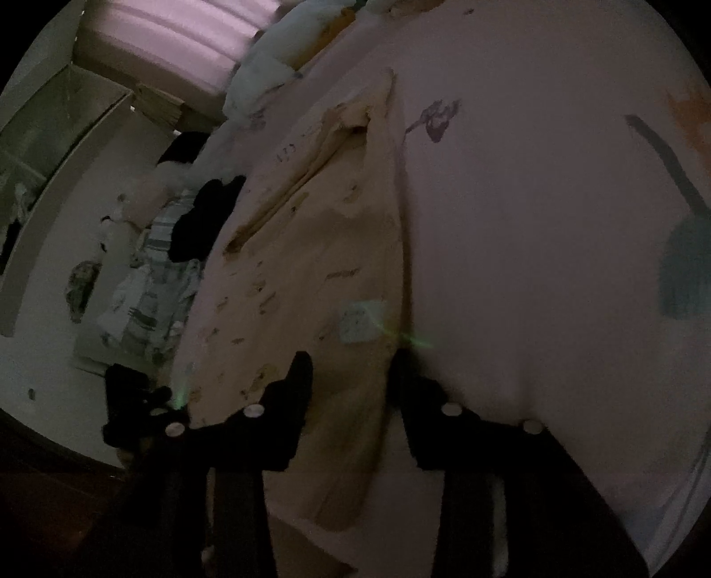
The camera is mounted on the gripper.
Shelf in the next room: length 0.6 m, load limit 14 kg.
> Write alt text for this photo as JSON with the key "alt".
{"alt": "Dim view past black gripper fingers of a patterned yellowish garment on a pale pinkish sheet"}
> What's the range from the camera to the spot at (362, 320)?
13.4 centimetres
> How far into the scene is point (380, 452), counting from the camera?
9.9 centimetres
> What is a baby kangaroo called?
A joey
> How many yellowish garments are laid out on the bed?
There is one yellowish garment laid out on the bed.
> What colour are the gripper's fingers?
Black
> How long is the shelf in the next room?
0.6 m
